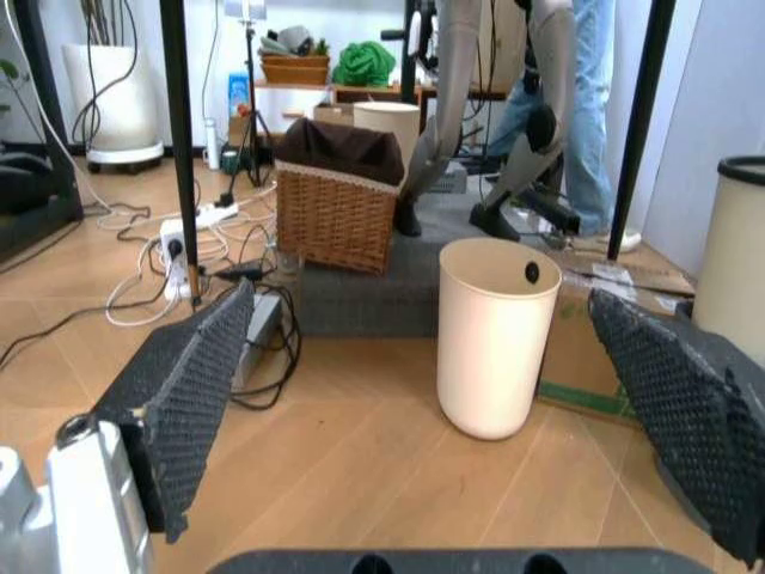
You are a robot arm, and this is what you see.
Could you tell me the width of the cream plastic bucket @ (495, 311)? Answer in inches. Tell me briefly.
Answer:
Just about 7.6 inches.
Tell me how long the wicker basket @ (332, 215) is, end to end. Answer in inches. Answer in a sentence.
Answer:
My estimate is 11.6 inches.
Can you tell me which is farther away, the wicker basket @ (332, 215) or the cream plastic bucket @ (495, 311)? Tell me briefly.
Answer:
The wicker basket.
